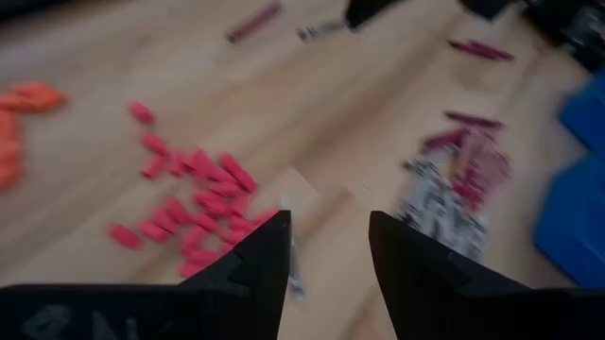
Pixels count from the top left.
please estimate depth for the surface at (244, 60) Relative to the camera, the surface at (244, 60) sits at a depth of 323 mm.
Tell me whether the surface at (508, 106) is closer to the camera than the surface at (329, 178). Yes or no? no
Checking: how far is the surface at (60, 93) from my camera right now? The camera sees the surface at (60, 93) at a depth of 254 mm.
How far away does the surface at (315, 24) sit from the point where this was shot? The surface at (315, 24) is at a depth of 373 mm.
Ranking the surface at (125, 204) and the surface at (424, 73) by distance from the camera, which comes out farther? Between the surface at (125, 204) and the surface at (424, 73), the object deeper in the scene is the surface at (424, 73).
distance the surface at (60, 93) and the surface at (244, 60) The distance of the surface at (60, 93) from the surface at (244, 60) is about 165 mm.
